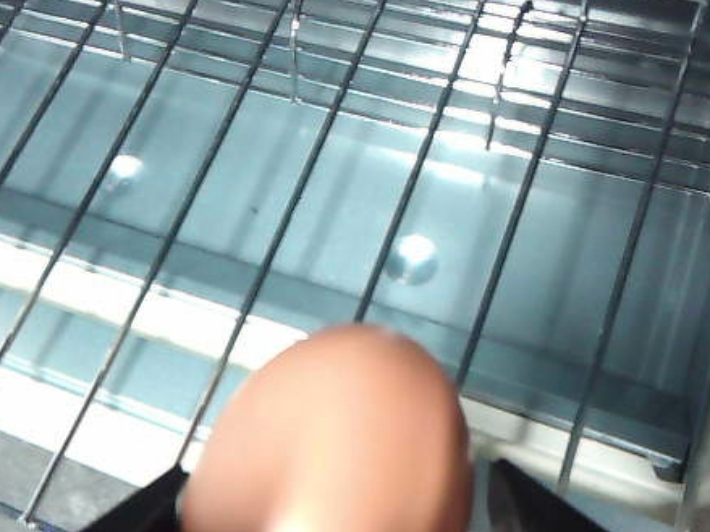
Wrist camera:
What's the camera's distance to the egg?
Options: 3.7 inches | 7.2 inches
3.7 inches
